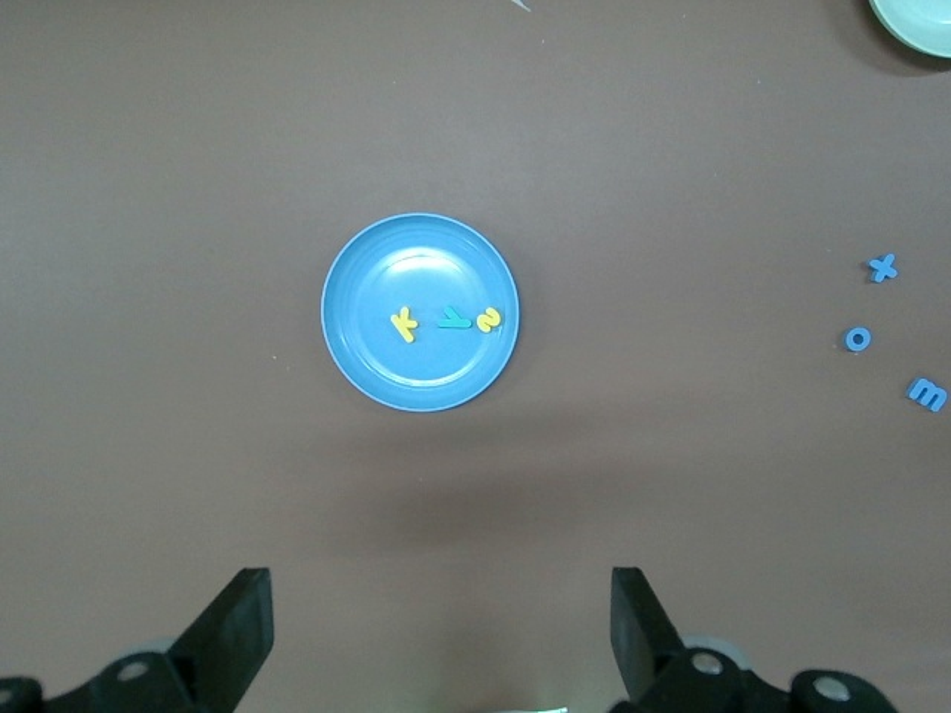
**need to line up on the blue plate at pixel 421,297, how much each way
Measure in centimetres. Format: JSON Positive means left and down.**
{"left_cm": 5.0, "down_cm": -9.1}

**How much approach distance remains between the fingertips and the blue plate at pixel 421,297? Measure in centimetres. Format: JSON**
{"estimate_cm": 43.3}

